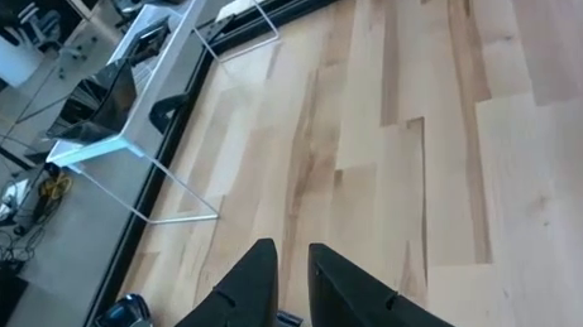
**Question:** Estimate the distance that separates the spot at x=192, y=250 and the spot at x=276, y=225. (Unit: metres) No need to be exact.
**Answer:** Best guess: 0.11 metres.

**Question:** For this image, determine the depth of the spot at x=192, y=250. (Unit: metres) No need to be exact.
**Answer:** Maybe 0.46 metres.

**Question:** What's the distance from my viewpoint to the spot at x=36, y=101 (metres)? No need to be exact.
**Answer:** Roughly 4.26 metres.

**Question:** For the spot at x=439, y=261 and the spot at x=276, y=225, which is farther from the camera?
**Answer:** The spot at x=276, y=225 is more distant.

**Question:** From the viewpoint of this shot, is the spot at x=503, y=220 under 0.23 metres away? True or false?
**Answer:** False.

